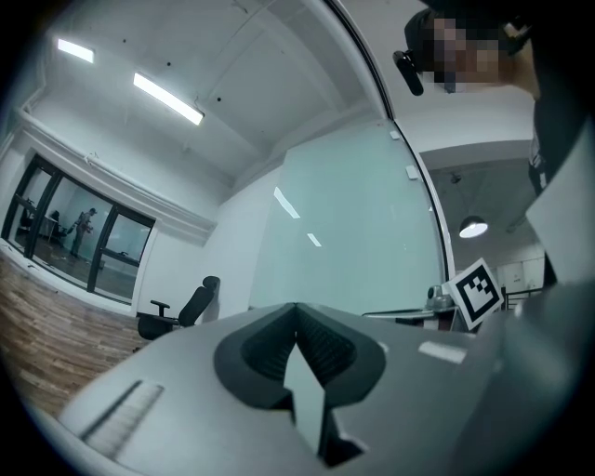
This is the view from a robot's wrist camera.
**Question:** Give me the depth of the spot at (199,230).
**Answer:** 236.6 cm

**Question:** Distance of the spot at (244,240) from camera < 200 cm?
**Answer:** yes

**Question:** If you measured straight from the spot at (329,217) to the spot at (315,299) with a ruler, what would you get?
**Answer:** 39.9 cm

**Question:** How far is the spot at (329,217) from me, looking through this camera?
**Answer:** 69.2 cm

